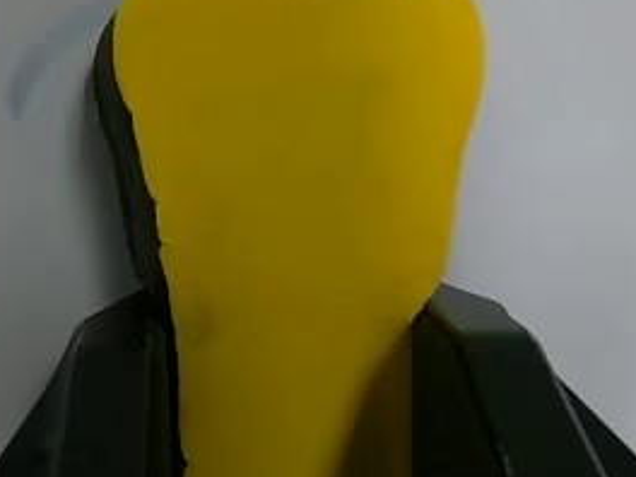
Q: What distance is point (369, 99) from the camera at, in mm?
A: 88 mm.
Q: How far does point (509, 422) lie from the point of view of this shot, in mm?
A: 73 mm.
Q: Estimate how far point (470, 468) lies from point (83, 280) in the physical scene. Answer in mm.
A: 49 mm.
